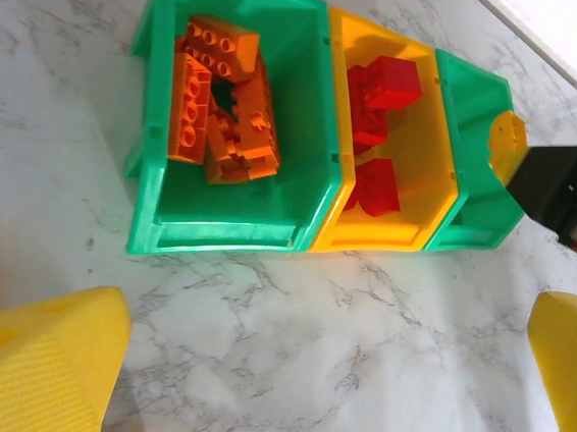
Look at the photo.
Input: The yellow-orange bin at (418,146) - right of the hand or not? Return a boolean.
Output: true
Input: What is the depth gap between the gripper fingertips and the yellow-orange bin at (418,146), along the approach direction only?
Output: 261 mm
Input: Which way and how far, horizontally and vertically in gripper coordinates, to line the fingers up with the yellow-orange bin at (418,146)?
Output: 78 mm right; 72 mm down
